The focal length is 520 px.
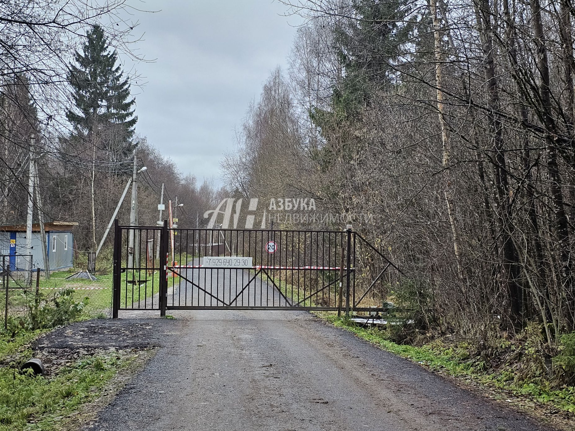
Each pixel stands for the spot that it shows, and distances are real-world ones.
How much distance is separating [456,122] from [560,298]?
3.26m

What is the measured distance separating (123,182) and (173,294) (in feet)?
105

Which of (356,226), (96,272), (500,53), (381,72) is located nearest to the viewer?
(500,53)

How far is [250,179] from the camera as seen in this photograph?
122ft

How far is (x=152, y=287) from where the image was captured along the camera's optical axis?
42.5 feet

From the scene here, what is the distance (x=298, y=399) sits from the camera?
5896 millimetres

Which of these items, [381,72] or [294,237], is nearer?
[381,72]

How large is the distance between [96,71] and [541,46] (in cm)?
565

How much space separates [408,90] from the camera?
1180cm

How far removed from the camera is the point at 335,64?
21.0m

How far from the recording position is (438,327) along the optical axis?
9.79m

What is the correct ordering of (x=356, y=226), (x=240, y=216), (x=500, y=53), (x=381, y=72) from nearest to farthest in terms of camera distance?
(x=500, y=53) < (x=381, y=72) < (x=356, y=226) < (x=240, y=216)

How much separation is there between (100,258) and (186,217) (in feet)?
113

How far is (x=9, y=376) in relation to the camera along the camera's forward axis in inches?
280

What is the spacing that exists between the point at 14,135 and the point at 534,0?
641cm

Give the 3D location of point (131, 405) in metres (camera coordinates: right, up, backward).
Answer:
(-1.68, -2.04, -5.60)

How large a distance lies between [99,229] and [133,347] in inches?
1288

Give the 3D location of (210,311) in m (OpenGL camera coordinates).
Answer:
(-2.16, -2.70, -14.60)

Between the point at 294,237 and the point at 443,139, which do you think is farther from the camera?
the point at 294,237

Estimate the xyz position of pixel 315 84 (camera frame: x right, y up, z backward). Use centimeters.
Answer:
(125, 594, -2358)

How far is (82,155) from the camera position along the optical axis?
8.45 meters

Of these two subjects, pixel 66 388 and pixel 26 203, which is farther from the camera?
pixel 26 203

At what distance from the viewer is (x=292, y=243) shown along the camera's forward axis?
44.4 ft
